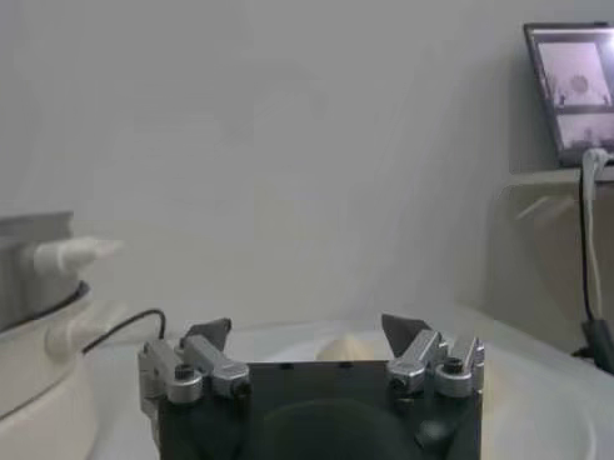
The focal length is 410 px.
[request] What's the distance to pixel (40, 40) from the camera position, in inches?
[reply] Approx. 21.6 in.
[request] I'd like the distance from the camera to pixel (94, 369). Use inches.
[reply] Approx. 20.9 in.
[request] Hey, which is nearer the camera, pixel (392, 96) or pixel (572, 408)?
[reply] Pixel (572, 408).
[request] What distance is pixel (245, 275) from the camera at, in inches?
[reply] Approx. 24.9 in.
[request] How far into the scene is pixel (409, 114), counting from the camera, in inches?
[reply] Approx. 25.2 in.
[request] Give me the range from the camera to pixel (323, 421). Use inches.
[reply] Approx. 5.1 in.
[request] Straight-line distance, pixel (245, 275) to pixel (40, 40), in inches?
[reply] Approx. 16.9 in.
